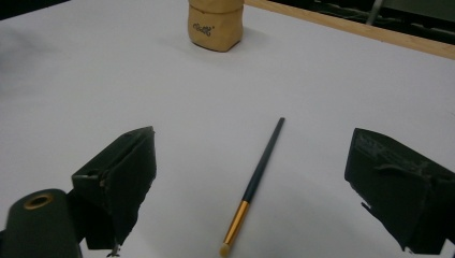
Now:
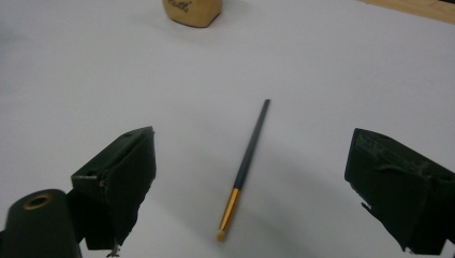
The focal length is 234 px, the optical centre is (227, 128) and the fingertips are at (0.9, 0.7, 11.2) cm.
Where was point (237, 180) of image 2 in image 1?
[247, 193]
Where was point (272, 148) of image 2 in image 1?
[283, 162]
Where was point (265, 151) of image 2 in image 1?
[277, 166]
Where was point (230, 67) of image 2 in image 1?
[246, 86]
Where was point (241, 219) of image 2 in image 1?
[248, 234]
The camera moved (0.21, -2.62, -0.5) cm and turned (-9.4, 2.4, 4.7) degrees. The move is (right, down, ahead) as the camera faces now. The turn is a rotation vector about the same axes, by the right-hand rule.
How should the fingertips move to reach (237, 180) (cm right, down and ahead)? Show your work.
In image 1: (247, 193)
Lens distortion: small
With the camera's turn undone = (247, 193) rotated by (9.4, -2.4, -4.7) degrees = (240, 152)
Shift in y = 152 − 180 = -28 px
Pixels from centre = 152 − 128 = 24 px
Depth = (focal length × move down − pixels from centre × move ahead) / shift = (234 × (-2.62) − 24 × (-0.5)) / (-28) = (-613.08 − (-12)) / (-28) = -601.08 / (-28) = 21.5 cm
Right of the camera = (x − centre x) × depth / focal length = (237 − 227) × 21.5 / 234 = 0.9 cm
Down from the camera = (y − centre y) × depth / focal length = (180 − 128) × 21.5 / 234 = 4.8 cm
From the fingertips = (right, down, depth) − fingertips = (0.9, 4.8, 21.5) − (0.9, 0.7, 11.2) = (0.0, 4.1, 10.3) cm
Is that point where the fingertips would close? no
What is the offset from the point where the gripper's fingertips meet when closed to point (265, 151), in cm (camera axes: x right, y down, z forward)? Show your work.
In image 1: (277, 166)
Lens distortion: small
With the camera's turn undone = (277, 166) rotated by (9.4, -2.4, -4.7) degrees = (268, 123)
Shift in y = 123 − 151 = -28 px
Pixels from centre = 123 − 128 = -5 px
Depth = (focal length × move down − pixels from centre × move ahead) / shift = (234 × (-2.62) − (-5) × (-0.5)) / (-28) = (-613.08 − 2.5) / (-28) = -615.58 / (-28) = 22.0 cm
Right of the camera = (x − centre x) × depth / focal length = (265 − 227) × 22.0 / 234 = 3.6 cm
Down from the camera = (y − centre y) × depth / focal length = (151 − 128) × 22.0 / 234 = 2.2 cm
From the fingertips = (right, down, depth) − fingertips = (3.6, 2.2, 22.0) − (0.9, 0.7, 11.2) = (2.7, 1.5, 10.8) cm
Is that point where the fingertips would close? no
